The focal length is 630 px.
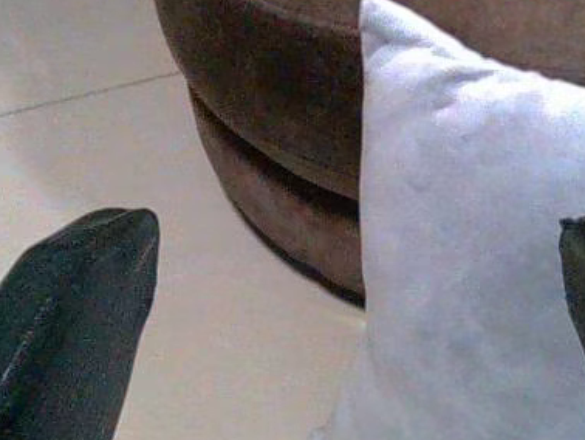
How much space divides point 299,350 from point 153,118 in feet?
1.266

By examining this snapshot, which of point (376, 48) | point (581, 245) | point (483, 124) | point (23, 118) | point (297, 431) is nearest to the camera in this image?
point (581, 245)

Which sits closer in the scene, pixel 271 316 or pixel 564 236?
pixel 564 236

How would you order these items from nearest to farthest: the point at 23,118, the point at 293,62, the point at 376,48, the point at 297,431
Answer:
the point at 376,48 < the point at 293,62 < the point at 297,431 < the point at 23,118

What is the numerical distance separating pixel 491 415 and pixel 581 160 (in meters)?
0.127

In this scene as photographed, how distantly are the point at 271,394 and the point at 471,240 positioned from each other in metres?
0.364

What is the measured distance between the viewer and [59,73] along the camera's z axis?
35.11 inches

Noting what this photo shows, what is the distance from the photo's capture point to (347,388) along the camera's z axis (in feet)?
1.459

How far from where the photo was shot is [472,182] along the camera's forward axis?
25.5cm

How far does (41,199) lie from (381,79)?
0.571 m

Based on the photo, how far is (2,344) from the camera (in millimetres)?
64

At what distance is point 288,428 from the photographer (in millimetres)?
561

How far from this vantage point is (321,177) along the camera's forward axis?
0.463 metres

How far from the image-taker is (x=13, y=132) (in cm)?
82.5

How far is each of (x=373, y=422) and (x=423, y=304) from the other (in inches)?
4.79

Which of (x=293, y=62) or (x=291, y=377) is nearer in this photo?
(x=293, y=62)

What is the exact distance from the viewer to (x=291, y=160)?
0.466m

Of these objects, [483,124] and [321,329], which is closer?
[483,124]

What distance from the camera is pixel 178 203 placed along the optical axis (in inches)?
28.68

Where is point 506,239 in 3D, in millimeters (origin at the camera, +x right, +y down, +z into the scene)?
(86, 8, 249)

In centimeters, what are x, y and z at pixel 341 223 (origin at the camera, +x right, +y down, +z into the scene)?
(4.0, 0.3, 50.8)

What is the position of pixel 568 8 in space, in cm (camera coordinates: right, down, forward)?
(14.1, -10.7, 30.9)

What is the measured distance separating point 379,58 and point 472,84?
0.181ft
